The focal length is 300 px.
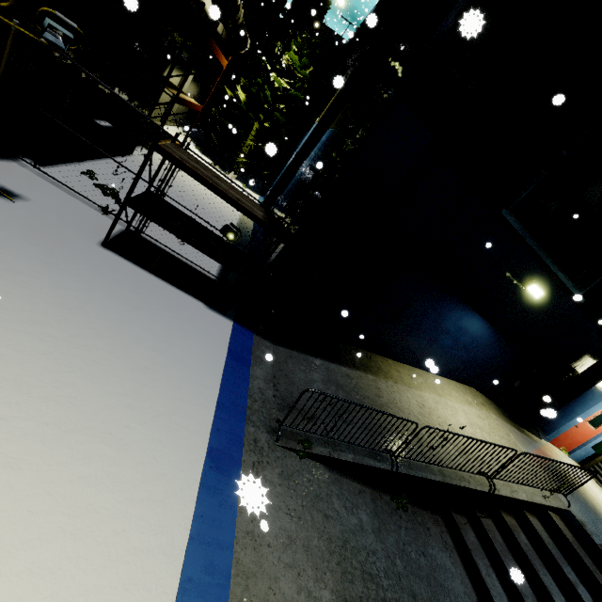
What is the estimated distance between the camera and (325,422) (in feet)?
17.5

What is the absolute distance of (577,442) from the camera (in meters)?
10.9

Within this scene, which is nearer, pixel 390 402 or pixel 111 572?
pixel 111 572

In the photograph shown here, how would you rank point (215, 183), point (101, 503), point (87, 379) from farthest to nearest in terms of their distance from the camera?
point (215, 183), point (87, 379), point (101, 503)

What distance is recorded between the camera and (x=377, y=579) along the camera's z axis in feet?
12.8

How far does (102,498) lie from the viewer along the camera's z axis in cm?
272

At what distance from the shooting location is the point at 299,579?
10.7ft

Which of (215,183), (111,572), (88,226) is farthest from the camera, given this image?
(88,226)

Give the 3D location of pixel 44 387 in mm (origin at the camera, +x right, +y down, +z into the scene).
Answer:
(-2640, 886, 3100)

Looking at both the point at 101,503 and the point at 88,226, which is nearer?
the point at 101,503

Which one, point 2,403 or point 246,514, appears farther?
point 246,514

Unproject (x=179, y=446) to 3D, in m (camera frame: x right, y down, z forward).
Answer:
(-1.43, 1.71, 3.54)

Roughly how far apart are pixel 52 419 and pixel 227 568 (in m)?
2.24

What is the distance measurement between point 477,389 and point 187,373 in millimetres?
8904

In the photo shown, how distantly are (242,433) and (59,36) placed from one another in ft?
19.6

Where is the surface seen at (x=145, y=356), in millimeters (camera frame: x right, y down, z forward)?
(-2162, 777, 4180)

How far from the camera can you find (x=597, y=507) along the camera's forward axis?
26.6ft

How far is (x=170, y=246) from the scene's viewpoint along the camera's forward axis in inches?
276

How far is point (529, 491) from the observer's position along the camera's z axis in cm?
621

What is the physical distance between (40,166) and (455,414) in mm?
10745

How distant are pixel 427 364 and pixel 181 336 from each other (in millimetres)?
4169

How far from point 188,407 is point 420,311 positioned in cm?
608

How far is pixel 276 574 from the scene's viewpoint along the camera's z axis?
3166 mm
